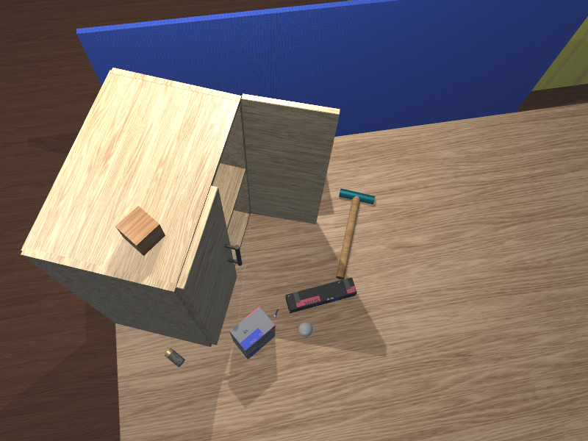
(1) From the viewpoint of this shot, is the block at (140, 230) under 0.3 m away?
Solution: nope
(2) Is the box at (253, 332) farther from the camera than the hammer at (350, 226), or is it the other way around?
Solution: hammer
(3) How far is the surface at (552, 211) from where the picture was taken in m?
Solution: 1.57
